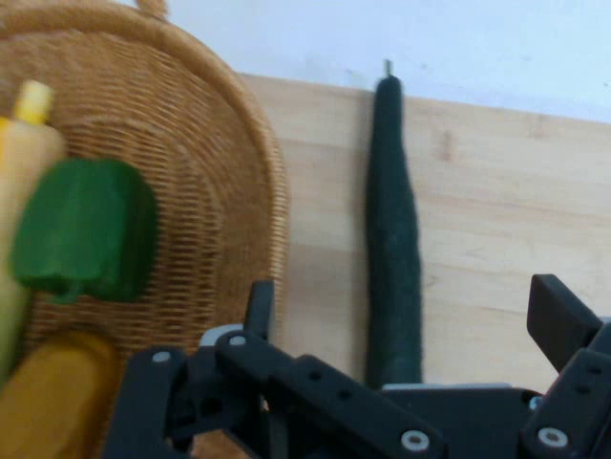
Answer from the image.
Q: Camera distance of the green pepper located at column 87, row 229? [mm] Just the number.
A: 318
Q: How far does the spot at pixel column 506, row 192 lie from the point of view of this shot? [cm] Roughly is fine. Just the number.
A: 39
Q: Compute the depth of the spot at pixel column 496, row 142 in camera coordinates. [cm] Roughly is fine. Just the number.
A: 40
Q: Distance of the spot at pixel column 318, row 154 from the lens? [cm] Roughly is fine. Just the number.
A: 40
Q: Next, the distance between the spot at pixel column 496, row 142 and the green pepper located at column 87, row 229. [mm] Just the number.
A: 273
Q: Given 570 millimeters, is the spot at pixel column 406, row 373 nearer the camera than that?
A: Yes
